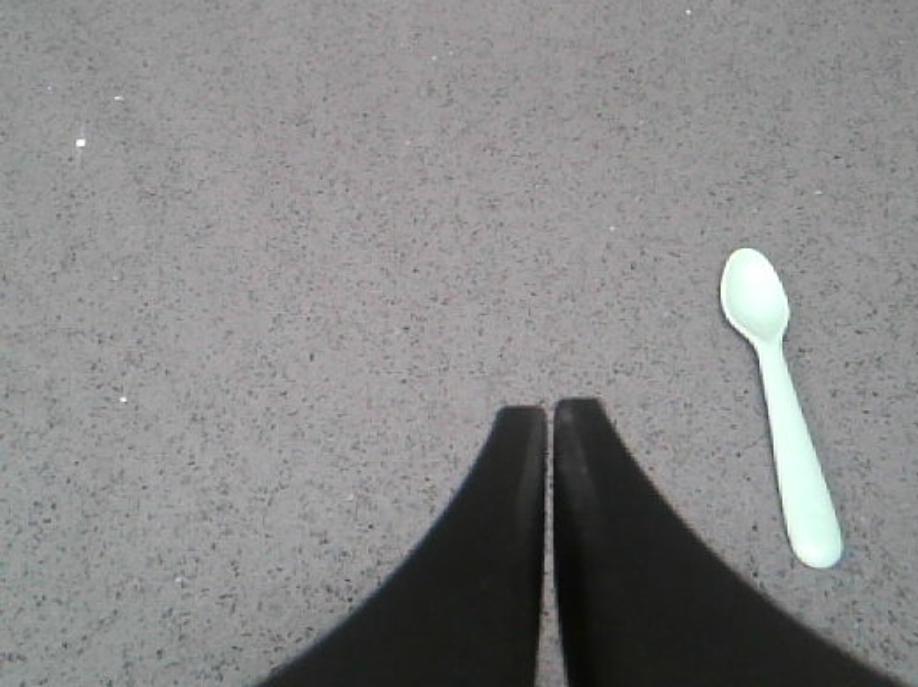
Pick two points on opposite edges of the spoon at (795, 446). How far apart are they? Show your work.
Actual span ~ 15.4 cm
Opposite edges: (739, 251), (830, 566)
Span in the image = sqrt((830 - 739)**2 + (566 - 251)**2) = 328 px
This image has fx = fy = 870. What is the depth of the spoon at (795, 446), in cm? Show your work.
Depth = focal length * actual span / span in the image = 870 * 15.4 / 328 = 40.8 cm
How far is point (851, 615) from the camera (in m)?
0.35
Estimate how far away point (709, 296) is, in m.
0.45
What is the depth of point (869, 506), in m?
0.38
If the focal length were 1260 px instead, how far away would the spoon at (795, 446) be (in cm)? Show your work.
Depth = focal length * actual span / span in the image = 1260 * 15.4 / 328 = 59.2 cm
